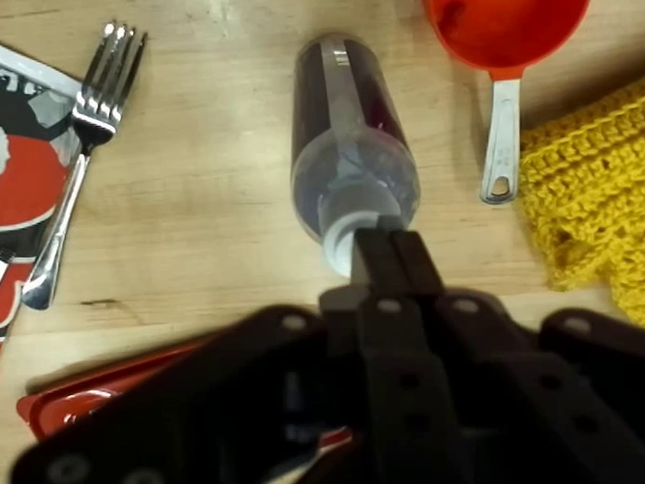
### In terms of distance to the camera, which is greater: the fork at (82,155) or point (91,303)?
Point (91,303).

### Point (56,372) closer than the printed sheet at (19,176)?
No.

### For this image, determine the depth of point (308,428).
12.5 cm.

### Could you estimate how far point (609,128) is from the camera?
34.6 cm.

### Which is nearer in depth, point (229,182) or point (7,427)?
Point (229,182).

